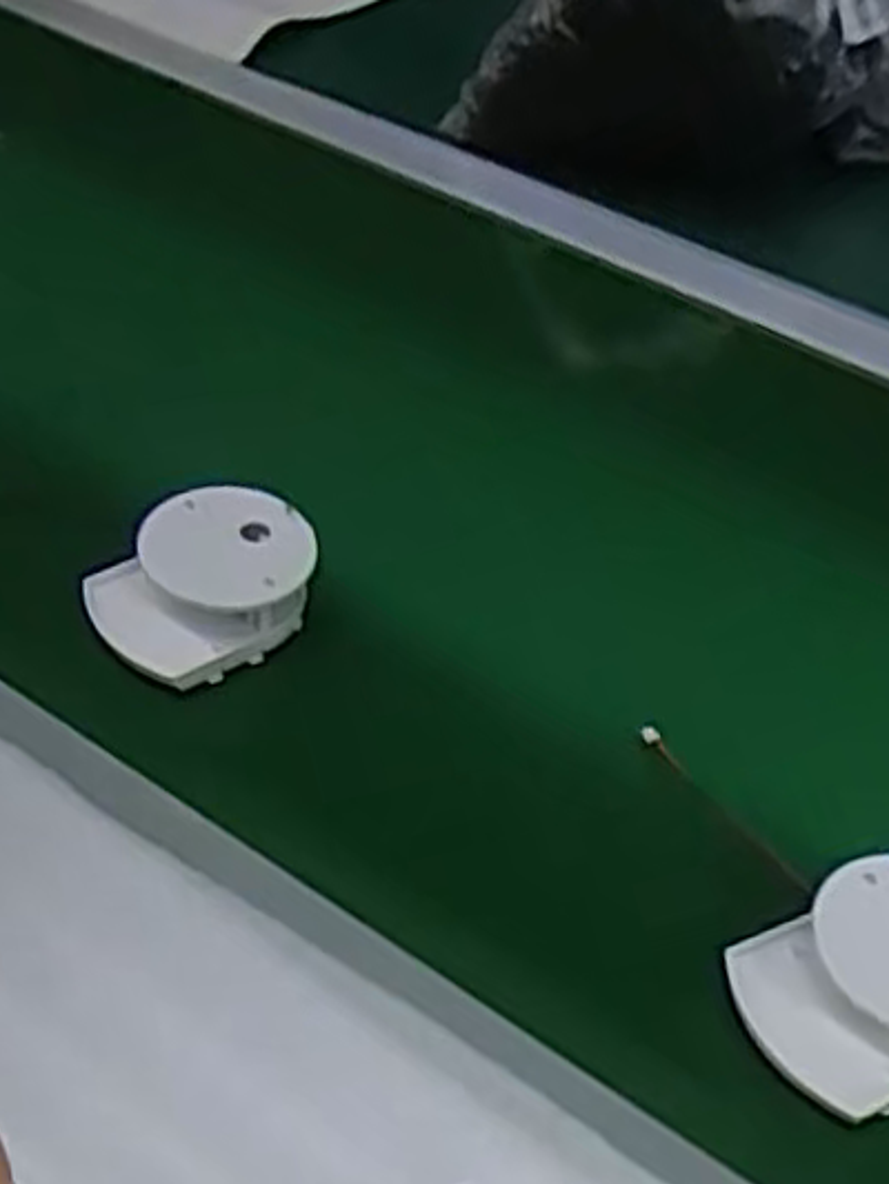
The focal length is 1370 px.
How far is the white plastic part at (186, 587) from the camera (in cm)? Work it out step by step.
Endpoints: (290, 502), (127, 665)
Real span ≈ 8.4 cm
Apparent span = √((290 - 127)² + (665 - 502)²) = 231 px
Depth = focal length · real span / apparent span = 1370 · 8.4 / 231 = 49.8 cm
